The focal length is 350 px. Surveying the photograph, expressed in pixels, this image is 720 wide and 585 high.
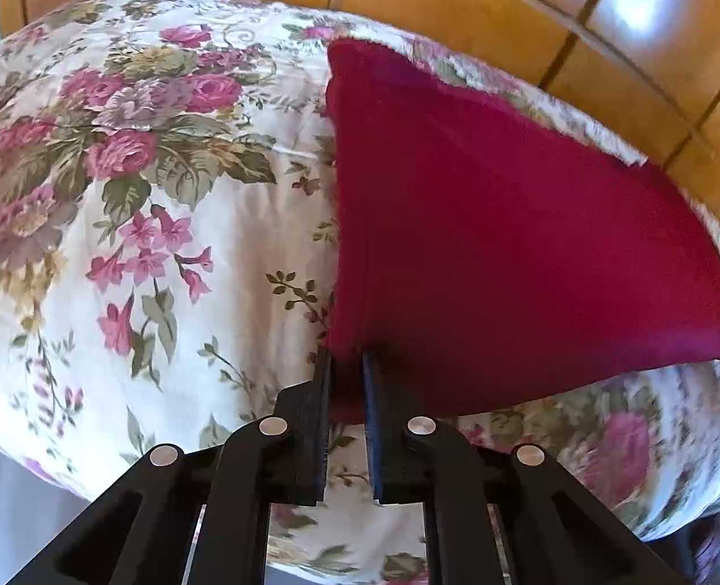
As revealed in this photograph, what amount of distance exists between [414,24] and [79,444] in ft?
2.079

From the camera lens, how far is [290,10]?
1.109 ft

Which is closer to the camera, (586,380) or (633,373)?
(586,380)

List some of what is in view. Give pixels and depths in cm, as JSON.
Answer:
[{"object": "floral bedspread", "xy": [106, 210], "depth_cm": 13.8}, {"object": "dark red cloth", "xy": [506, 245], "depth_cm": 15.9}]

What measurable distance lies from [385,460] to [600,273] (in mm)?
174

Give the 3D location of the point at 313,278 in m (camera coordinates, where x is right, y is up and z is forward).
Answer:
(-0.020, 0.006, 0.152)

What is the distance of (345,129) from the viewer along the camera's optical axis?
0.169 m

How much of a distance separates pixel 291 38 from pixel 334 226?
0.844 feet

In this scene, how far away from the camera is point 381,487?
67mm

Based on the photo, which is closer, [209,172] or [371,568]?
[371,568]

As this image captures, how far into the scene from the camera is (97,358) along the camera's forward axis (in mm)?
109

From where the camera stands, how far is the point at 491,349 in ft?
0.465

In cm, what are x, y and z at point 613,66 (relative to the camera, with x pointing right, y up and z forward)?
(46.5, 39.5, 41.3)

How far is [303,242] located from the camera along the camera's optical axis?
16.0 centimetres

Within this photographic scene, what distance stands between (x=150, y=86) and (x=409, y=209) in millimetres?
219

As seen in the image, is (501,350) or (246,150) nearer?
(501,350)

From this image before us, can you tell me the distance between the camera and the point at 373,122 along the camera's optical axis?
0.174 m

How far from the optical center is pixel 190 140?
0.177 metres
